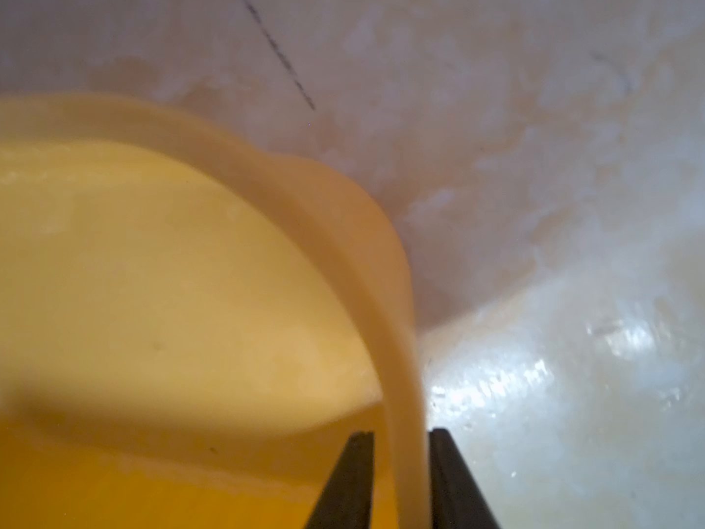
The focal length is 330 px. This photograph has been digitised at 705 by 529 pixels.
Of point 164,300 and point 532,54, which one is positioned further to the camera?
point 164,300

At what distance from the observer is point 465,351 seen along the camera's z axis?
0.118 meters

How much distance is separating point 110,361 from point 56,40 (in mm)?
120

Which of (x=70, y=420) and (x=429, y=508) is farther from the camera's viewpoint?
(x=70, y=420)

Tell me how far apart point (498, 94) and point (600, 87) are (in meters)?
0.027

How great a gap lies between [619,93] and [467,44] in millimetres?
43

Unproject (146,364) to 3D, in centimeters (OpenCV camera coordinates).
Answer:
(-9.1, 4.2, 16.0)

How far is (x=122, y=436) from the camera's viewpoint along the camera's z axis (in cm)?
17.3

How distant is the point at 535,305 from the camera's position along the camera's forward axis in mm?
105

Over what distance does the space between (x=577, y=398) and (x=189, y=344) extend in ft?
0.515

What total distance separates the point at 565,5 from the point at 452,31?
2.9 cm

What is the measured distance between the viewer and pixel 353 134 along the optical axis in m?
0.108

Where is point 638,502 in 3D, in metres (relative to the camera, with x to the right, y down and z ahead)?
(0.112, 0.087, 0.114)

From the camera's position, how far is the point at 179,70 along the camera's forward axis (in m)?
0.121

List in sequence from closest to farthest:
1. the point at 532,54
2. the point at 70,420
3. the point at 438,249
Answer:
the point at 532,54, the point at 438,249, the point at 70,420

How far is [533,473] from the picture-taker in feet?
0.408

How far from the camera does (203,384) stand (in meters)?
0.155

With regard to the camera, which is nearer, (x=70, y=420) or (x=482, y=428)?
(x=482, y=428)

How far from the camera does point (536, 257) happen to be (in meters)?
0.101

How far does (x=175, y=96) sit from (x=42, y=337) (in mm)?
124

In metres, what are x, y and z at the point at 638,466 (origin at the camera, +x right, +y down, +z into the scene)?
(0.108, 0.071, 0.110)

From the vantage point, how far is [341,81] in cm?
10.5

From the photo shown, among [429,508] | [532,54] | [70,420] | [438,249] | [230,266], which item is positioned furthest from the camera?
[70,420]
